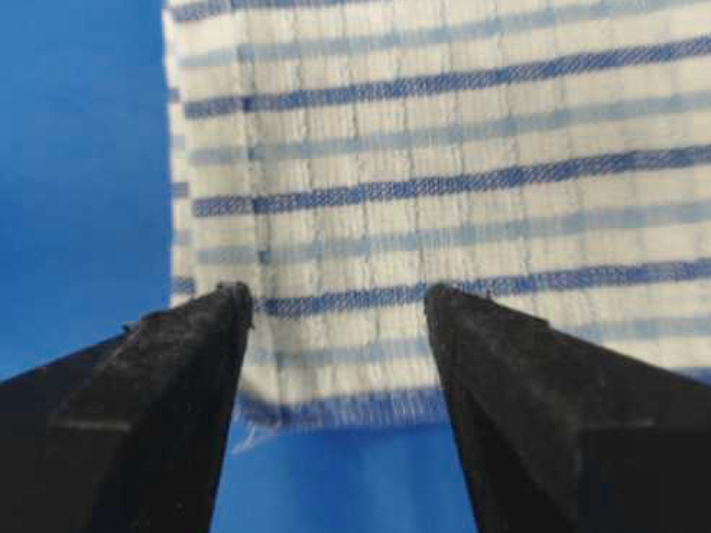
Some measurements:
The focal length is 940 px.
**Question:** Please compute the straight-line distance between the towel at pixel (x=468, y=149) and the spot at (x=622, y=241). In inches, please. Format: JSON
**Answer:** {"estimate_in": 1.8}

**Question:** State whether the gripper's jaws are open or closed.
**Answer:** The gripper's jaws are open, with a wide gap between them.

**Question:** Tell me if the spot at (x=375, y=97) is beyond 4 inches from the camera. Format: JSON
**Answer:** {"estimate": true}

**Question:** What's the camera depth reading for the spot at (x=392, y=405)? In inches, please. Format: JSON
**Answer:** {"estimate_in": 9.4}

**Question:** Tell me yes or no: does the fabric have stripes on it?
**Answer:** Yes, the fabric has stripes running across it.

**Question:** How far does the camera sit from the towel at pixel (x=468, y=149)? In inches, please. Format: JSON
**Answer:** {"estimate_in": 9.7}

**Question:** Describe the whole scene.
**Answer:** A cream cloth with dark and light blue stripes lies on a plain blue surface. Two dark gripper fingers reach in from the bottom corners, on either side of the cloth's lower edge area. The view is close up and slightly blurry.

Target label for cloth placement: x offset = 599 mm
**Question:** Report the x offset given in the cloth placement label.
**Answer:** The x offset given is 599 mm.

